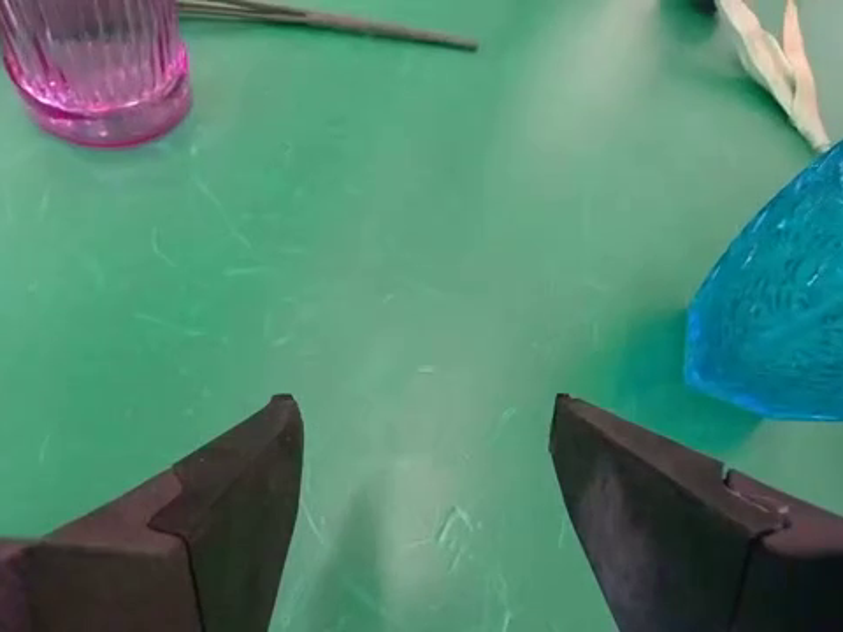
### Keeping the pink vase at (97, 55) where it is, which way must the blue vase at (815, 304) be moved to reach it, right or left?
left

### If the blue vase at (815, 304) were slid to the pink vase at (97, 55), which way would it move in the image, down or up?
up

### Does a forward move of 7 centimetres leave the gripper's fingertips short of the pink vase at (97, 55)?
yes

